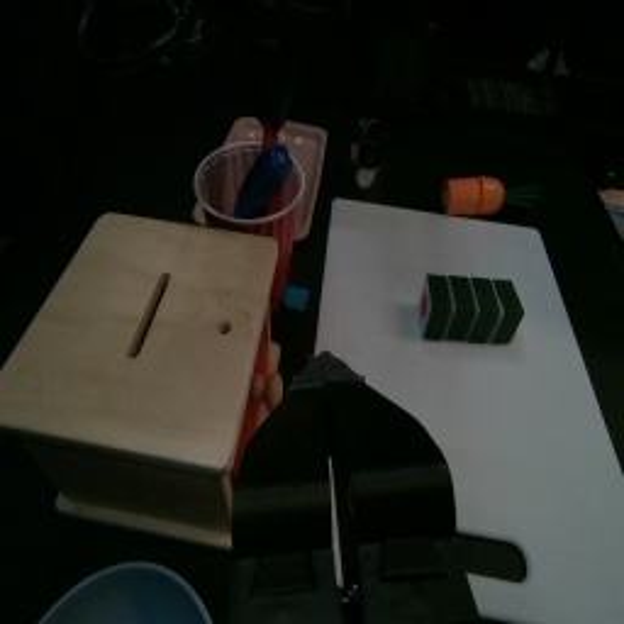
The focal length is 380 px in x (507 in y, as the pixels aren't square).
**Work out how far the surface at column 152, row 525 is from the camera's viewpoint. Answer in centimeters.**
around 26.7 centimeters

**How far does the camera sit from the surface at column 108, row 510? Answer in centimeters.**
around 27.0 centimeters

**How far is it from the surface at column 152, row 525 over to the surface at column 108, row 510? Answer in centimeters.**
around 3.4 centimeters

